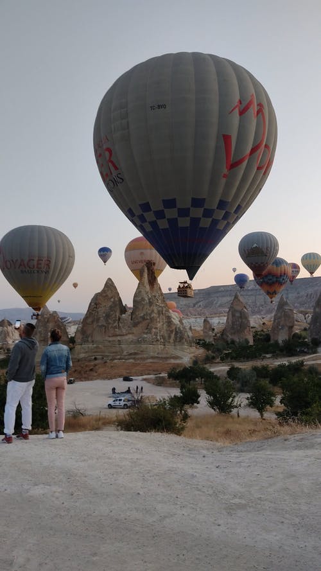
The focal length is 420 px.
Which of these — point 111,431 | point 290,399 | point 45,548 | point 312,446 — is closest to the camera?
point 45,548

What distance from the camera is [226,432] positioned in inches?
497

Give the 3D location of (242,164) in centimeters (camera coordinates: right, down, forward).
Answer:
(468, -685, 2400)

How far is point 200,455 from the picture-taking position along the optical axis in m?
7.29

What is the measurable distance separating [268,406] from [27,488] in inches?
884

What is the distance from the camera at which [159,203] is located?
2456cm

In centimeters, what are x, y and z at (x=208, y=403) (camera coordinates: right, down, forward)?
(250, 606, 2183)

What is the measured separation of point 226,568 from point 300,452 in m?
3.89

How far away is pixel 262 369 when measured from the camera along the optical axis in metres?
34.5

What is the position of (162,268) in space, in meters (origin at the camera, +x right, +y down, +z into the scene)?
(0.40, -3.00, 76.12)

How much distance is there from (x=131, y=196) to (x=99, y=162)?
355 cm

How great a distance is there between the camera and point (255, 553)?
145 inches

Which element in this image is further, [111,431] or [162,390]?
[162,390]

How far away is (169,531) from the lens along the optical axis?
4.03m

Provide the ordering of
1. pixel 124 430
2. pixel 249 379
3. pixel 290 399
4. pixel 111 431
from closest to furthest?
pixel 111 431, pixel 124 430, pixel 290 399, pixel 249 379

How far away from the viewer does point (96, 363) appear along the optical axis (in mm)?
47812

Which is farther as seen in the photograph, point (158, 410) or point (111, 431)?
point (158, 410)

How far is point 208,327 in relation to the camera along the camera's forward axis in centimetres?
7669

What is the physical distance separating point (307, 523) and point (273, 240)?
7459 cm

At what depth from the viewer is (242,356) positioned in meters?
48.6

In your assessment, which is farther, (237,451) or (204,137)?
(204,137)

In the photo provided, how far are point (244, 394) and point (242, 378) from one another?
1.63 metres

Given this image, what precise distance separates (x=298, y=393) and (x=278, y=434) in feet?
27.5
